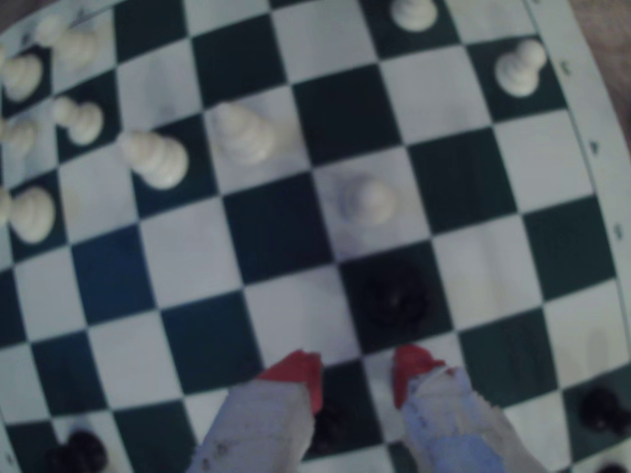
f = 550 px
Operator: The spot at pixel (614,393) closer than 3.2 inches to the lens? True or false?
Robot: False
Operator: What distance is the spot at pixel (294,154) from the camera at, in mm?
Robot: Approx. 208 millimetres
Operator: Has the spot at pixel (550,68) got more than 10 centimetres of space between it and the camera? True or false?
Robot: True
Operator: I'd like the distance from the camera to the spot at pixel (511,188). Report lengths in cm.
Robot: Approx. 20.1 centimetres
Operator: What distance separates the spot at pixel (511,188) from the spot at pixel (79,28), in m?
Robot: Approx. 0.213 metres
